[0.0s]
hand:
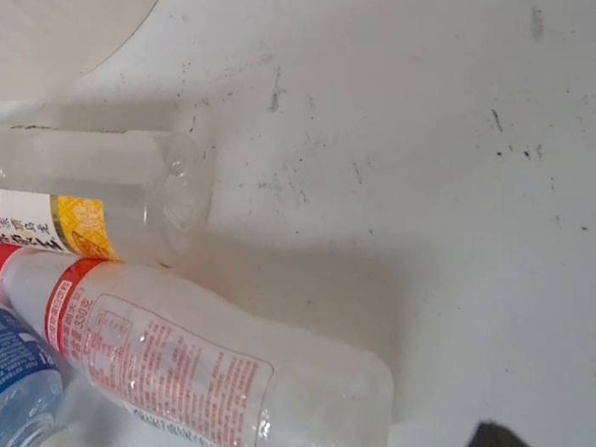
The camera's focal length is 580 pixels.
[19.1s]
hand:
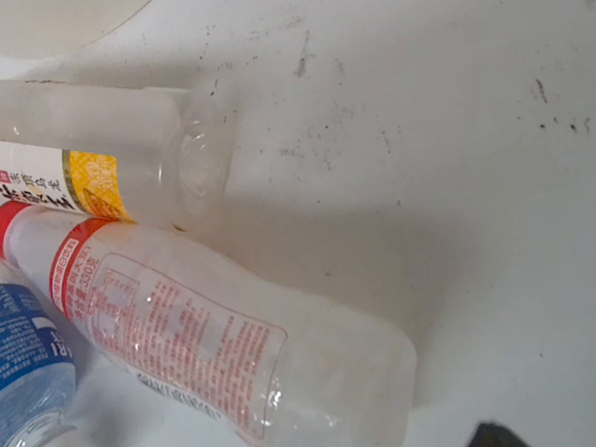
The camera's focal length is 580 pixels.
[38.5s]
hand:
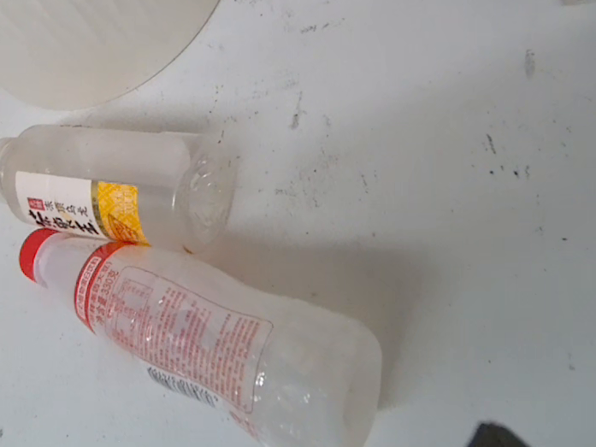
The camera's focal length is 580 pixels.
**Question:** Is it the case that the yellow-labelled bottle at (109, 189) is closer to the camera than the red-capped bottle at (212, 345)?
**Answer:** Nope.

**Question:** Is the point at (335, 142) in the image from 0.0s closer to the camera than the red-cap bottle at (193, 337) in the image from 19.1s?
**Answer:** Nope.

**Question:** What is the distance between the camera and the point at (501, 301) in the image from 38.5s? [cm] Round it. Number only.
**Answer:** 27

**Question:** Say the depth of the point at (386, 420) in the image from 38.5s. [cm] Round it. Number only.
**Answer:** 27

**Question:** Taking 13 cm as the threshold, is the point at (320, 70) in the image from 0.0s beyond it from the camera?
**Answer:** Yep.

